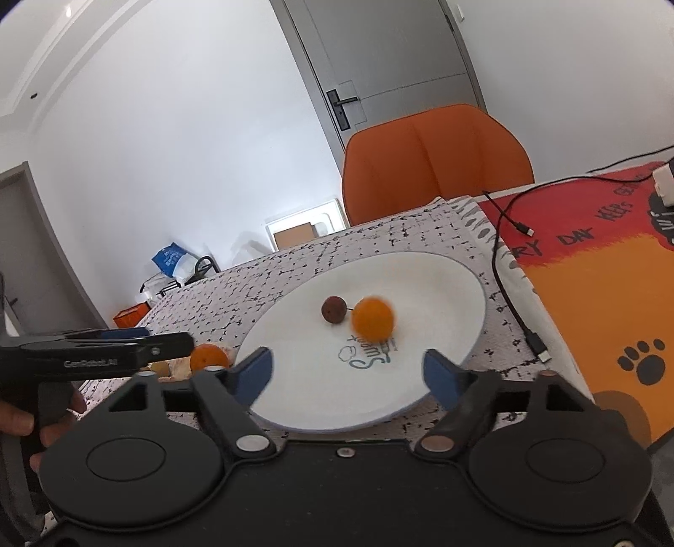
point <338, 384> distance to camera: 22.8 cm.
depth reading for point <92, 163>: 165.7 cm.
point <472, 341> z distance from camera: 17.3 cm.
